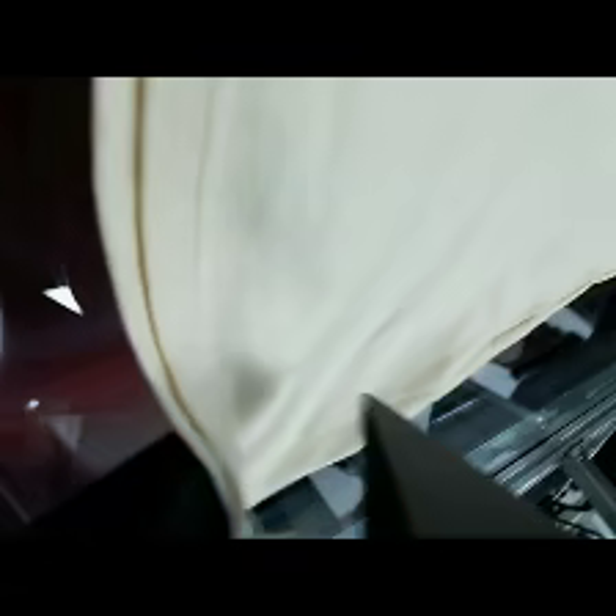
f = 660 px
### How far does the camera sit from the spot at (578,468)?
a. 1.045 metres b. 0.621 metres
b. 0.621 metres

